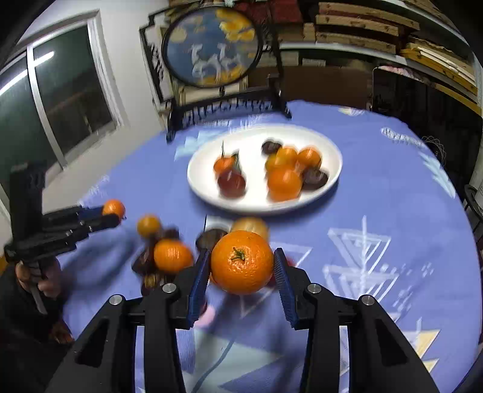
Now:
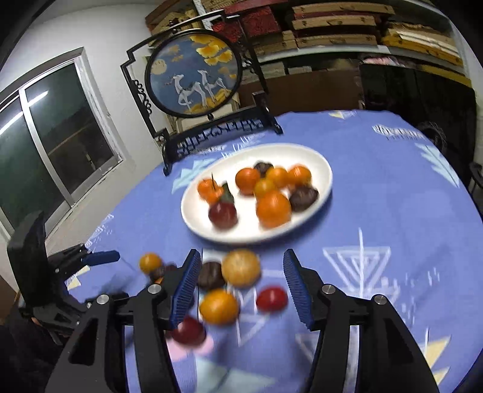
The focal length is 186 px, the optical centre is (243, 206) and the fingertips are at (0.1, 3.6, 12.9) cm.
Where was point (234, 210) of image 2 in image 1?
[243, 181]
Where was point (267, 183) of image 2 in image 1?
[279, 159]
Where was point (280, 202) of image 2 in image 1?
[292, 178]
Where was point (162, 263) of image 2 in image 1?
[162, 225]
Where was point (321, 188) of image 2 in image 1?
[330, 172]
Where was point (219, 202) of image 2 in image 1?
[231, 171]
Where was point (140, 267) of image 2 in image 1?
[138, 230]
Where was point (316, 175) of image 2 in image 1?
[327, 160]
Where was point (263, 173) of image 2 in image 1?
[272, 151]
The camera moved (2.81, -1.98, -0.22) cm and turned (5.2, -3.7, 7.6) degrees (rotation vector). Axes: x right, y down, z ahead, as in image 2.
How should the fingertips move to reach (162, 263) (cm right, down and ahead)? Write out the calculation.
In image 1: (162, 225)
Lens distortion: too large to triangulate
Depth ≈ 25.6 cm
Right of the camera ≈ -12.2 cm
Down from the camera ≈ 8.7 cm
Offset = (right, down, depth) - fingertips = (-12.2, 8.7, 25.6) - (0.1, 3.6, 12.9) = (-12.3, 5.1, 12.7) cm
Between the fingers? no
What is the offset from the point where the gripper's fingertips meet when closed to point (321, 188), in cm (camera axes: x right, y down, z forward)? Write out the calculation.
In image 1: (330, 172)
Lens distortion: too large to triangulate
Depth ≈ 24.9 cm
Right of the camera ≈ 11.2 cm
Down from the camera ≈ -2.5 cm
Offset = (right, down, depth) - fingertips = (11.2, -2.5, 24.9) - (0.1, 3.6, 12.9) = (11.1, -6.1, 12.0) cm
Between the fingers? no
